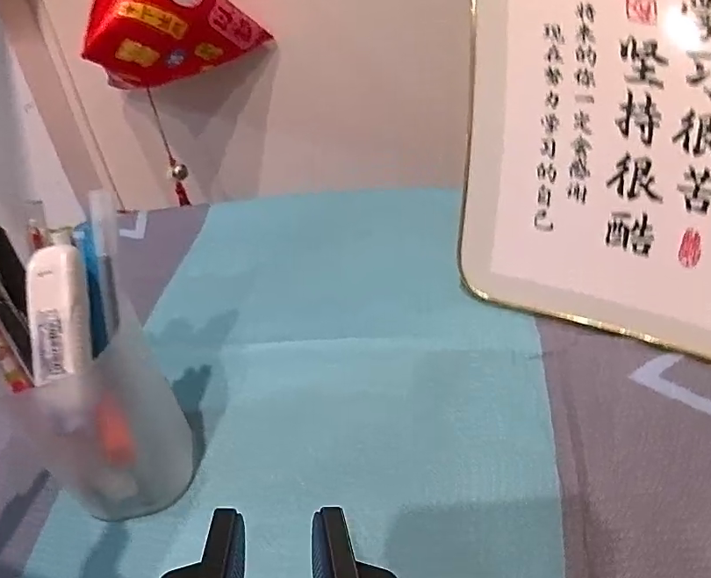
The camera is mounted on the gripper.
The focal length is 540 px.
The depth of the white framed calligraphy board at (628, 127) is 0.262 meters.
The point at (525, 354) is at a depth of 0.285 meters.
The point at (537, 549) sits 0.196 meters from the camera.
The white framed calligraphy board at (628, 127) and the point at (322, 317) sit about 0.214 meters from each other.
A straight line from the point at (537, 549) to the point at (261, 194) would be 0.601 meters long.
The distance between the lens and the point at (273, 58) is 0.588 meters.
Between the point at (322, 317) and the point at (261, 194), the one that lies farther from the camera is the point at (261, 194).
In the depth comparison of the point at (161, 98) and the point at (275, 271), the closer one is the point at (275, 271).
